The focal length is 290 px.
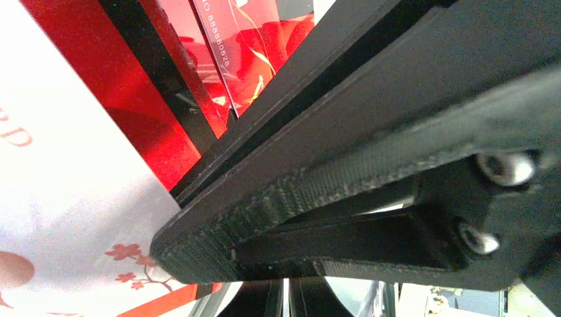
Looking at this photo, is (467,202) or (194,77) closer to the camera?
(467,202)

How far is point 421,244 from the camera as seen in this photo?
0.07 meters

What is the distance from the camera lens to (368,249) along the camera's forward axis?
2.54 inches

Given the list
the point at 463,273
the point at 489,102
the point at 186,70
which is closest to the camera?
the point at 489,102

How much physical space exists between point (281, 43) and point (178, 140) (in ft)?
0.27

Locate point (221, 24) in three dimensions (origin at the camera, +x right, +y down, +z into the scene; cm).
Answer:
(-2.4, -5.3, 11.3)

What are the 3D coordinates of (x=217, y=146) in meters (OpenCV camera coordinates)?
(-0.013, -0.002, 0.060)

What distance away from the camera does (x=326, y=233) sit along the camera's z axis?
2.64 inches

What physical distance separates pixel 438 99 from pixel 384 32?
0.02 meters

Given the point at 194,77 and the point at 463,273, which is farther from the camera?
the point at 194,77

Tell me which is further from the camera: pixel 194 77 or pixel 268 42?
pixel 268 42

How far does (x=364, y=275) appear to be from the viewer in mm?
65

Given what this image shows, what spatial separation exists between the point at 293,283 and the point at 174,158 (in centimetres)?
6.1

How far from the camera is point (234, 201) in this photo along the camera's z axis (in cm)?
4.9

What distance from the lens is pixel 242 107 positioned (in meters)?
0.13

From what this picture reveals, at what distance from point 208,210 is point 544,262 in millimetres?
69

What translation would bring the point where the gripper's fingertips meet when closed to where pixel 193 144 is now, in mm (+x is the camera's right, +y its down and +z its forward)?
(-35, -40, 14)

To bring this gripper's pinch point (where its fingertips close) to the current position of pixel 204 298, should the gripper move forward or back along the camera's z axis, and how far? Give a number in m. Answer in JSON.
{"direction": "forward", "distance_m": 0.034}

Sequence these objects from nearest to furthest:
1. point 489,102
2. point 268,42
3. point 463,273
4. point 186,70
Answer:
point 489,102 → point 463,273 → point 186,70 → point 268,42

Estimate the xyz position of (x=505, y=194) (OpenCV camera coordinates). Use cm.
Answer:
(3.4, 0.6, 4.3)

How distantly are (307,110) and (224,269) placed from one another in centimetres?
3.8

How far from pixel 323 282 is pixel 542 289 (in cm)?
4.7

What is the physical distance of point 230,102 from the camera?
0.405 feet

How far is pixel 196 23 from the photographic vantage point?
0.334 ft

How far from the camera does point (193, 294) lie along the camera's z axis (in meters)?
0.12

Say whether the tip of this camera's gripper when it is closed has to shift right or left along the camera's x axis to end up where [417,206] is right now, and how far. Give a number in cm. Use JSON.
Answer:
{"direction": "right", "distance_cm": 3.2}

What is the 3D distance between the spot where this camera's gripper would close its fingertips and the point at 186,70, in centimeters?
7.4
